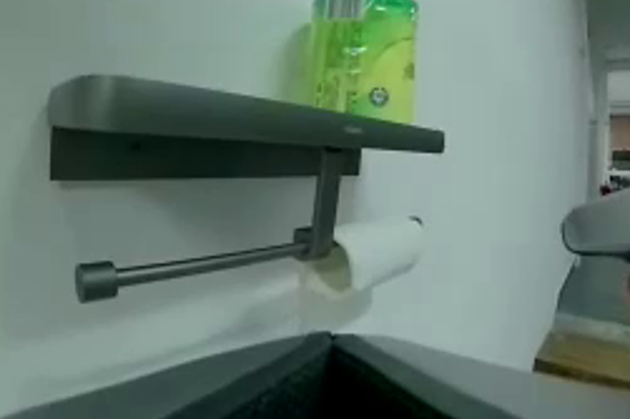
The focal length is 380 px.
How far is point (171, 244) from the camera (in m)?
0.238
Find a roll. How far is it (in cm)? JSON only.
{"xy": [367, 254], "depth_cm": 24.3}
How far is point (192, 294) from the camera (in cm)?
24.9
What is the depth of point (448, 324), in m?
0.587
